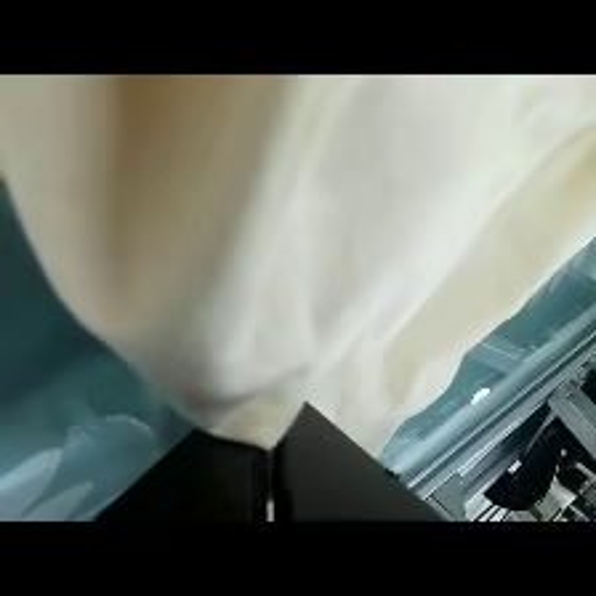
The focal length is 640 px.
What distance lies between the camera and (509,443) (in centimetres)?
52.8

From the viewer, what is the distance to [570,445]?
1.766 ft

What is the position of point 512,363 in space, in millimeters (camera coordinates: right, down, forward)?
(142, 33, 387)

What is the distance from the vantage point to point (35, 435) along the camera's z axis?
134 mm

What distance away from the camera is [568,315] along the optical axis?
0.40 meters

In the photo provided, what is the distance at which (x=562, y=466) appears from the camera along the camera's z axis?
55.3 cm

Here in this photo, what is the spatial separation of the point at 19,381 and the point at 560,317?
0.35 meters

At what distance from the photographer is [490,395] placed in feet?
1.32

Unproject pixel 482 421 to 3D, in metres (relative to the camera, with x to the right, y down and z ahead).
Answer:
(0.138, 0.077, 0.431)

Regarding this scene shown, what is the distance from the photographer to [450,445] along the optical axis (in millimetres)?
419

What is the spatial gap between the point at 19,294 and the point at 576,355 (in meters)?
0.46

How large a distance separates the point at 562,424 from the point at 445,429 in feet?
0.64

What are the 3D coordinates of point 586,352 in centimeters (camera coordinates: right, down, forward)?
(23.3, 3.4, 48.3)

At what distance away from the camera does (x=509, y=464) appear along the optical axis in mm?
578

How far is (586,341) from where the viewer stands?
48.7 centimetres

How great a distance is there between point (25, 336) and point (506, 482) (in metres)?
0.55
